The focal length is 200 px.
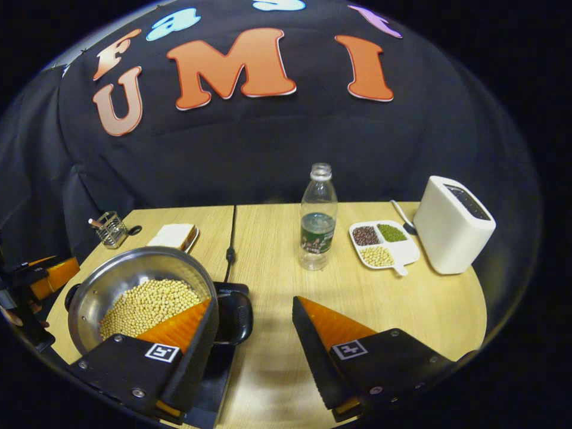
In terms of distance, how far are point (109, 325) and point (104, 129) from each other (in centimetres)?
68.1

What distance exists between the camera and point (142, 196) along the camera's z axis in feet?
1.858

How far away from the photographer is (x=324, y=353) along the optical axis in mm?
67

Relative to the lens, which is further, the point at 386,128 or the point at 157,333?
the point at 386,128

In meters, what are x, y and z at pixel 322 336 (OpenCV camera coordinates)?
(0.023, 0.073, 0.082)

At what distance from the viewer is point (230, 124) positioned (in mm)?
434

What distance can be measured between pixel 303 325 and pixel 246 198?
20.73 inches

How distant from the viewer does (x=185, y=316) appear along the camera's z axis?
93mm

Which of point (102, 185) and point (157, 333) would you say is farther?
point (102, 185)

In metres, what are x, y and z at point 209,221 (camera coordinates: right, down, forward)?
(-0.204, 0.022, 0.480)

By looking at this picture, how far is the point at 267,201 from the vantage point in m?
0.602

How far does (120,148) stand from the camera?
431mm

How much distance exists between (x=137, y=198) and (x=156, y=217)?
189 mm

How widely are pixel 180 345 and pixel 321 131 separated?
1.724 feet

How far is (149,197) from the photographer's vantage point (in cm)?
57.3

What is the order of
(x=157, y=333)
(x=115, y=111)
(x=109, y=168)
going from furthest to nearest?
1. (x=109, y=168)
2. (x=115, y=111)
3. (x=157, y=333)

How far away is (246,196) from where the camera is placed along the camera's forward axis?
0.589 meters

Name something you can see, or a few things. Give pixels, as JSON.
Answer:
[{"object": "pot", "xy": [108, 283]}, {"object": "white box", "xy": [450, 229]}, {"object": "cooktop", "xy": [230, 290]}, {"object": "bottle", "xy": [317, 217]}]
